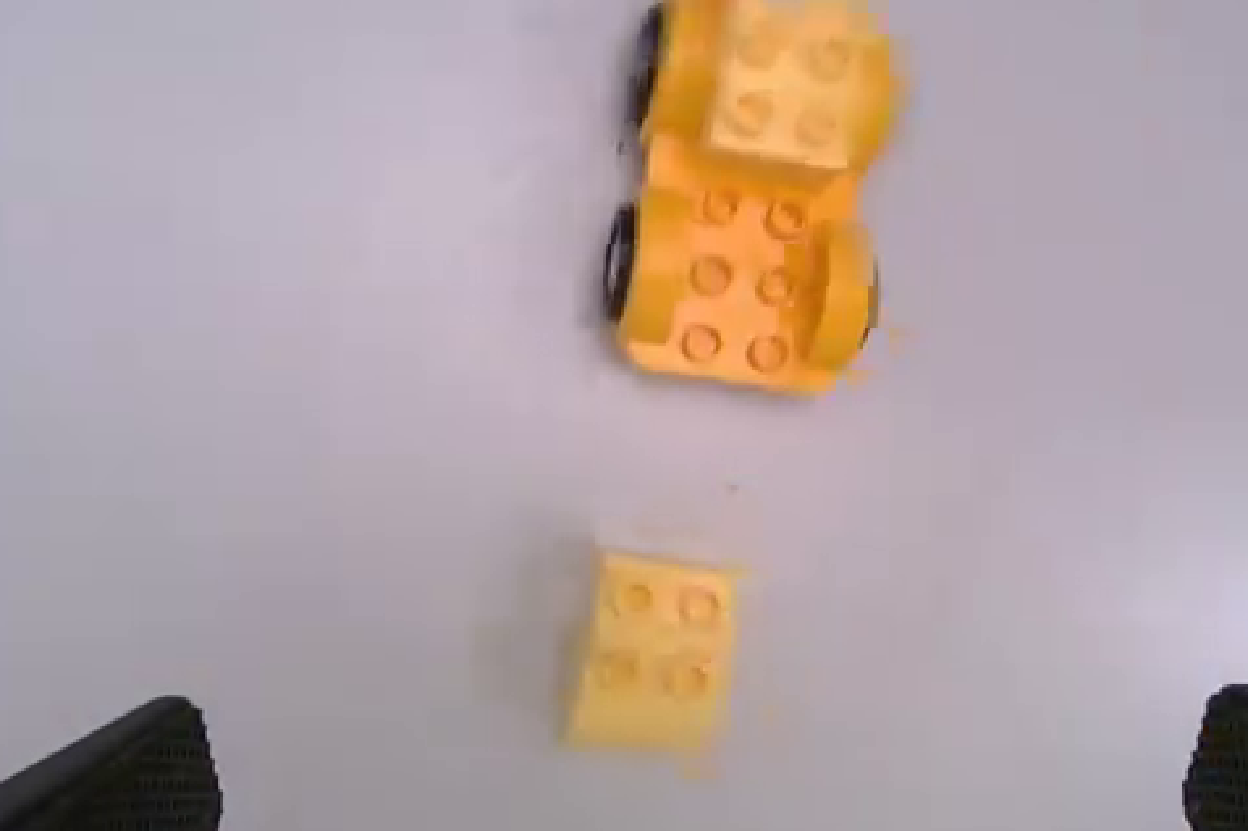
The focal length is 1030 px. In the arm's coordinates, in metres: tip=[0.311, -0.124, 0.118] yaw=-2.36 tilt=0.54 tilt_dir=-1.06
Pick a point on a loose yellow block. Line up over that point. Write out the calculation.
Loose yellow block: at (659, 654)
Spot straight below the gripper: (608, 569)
Error right in the image: about 0.011 m
Error up in the image: about -0.019 m
Image right, in the arm's axes = (cos(yaw), sin(yaw)) = (cos(-2.36), sin(-2.36)) = (-0.710, -0.704)
Image up, in the arm's axes = (-sin(yaw), cos(yaw)) = (0.704, -0.710)
Move = error right * image right + error up * image up = 0.011 * (-0.710, -0.704) + (-0.019) * (0.704, -0.710) = (-0.021, 0.006) m
Goal = tip + move = (0.311, -0.124) + (-0.021, 0.006) = (0.290, -0.118) m
Length of the move = sqrt((-0.021)^2 + 0.006^2) = 0.022 m
Lined up to begin with (within 0.02 m)? 0.022 >= 0.02, so no
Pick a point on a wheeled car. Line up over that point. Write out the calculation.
Wheeled car: at (745, 242)
Spot straight below the gripper: (608, 569)
Error right in the image: about 0.031 m
Error up in the image: about 0.075 m
Image right, in the arm's axes = (cos(yaw), sin(yaw)) = (cos(-2.36), sin(-2.36)) = (-0.710, -0.704)
Image up, in the arm's axes = (-sin(yaw), cos(yaw)) = (0.704, -0.710)
Move = error right * image right + error up * image up = 0.031 * (-0.710, -0.704) + 0.075 * (0.704, -0.710) = (0.031, -0.075) m
Goal = tip + move = (0.311, -0.124) + (0.031, -0.075) = (0.342, -0.199) m
Length of the move = sqrt(0.031^2 + (-0.075)^2) = 0.081 m
Lined up to begin with (within 0.02 m)? 0.081 >= 0.02, so no
